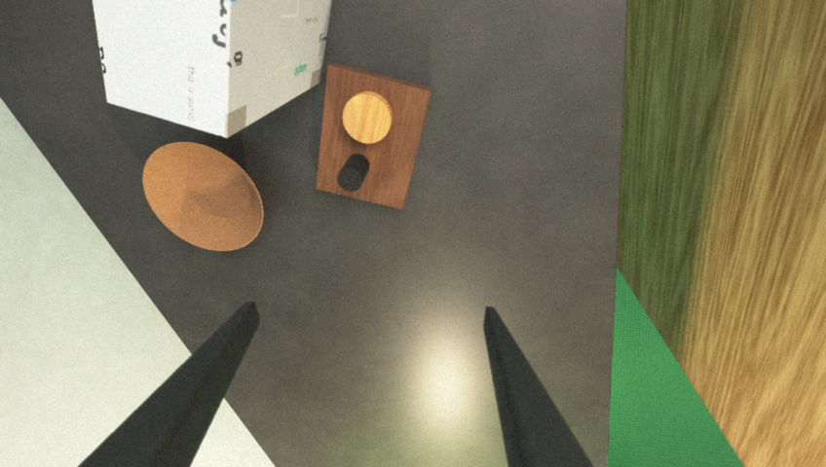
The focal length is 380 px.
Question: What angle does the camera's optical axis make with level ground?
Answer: Approx. 59 deg

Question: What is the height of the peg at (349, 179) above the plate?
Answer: Approx. 3.6 centimetres

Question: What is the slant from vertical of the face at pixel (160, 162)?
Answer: Approx. 42 deg

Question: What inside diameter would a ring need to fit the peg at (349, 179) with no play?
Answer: Approx. 2.2 centimetres

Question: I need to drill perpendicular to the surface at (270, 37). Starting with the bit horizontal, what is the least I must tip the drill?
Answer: Approx. 0 deg

